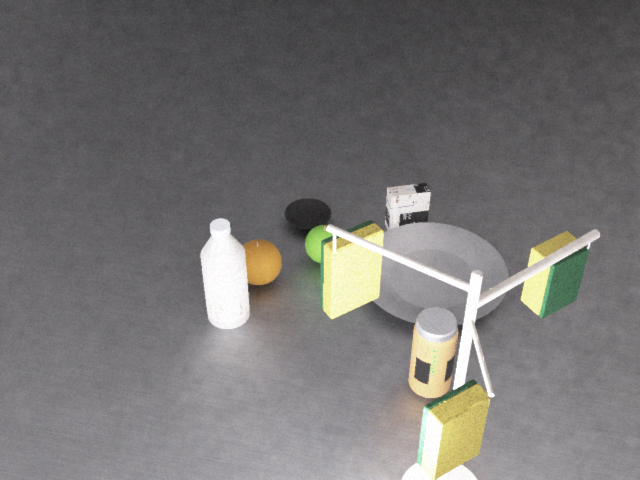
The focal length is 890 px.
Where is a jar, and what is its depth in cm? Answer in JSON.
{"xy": [433, 352], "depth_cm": 125.7}
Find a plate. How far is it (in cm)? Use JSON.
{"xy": [442, 255], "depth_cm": 156.0}
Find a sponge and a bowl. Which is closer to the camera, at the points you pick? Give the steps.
Sponge: at (452, 429), depth ≈ 89.2 cm
Bowl: at (307, 213), depth ≈ 164.5 cm
Depths: 89.2 < 164.5
Closer: sponge
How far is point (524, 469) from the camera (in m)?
1.240
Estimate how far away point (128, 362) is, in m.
1.384
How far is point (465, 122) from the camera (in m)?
1.871
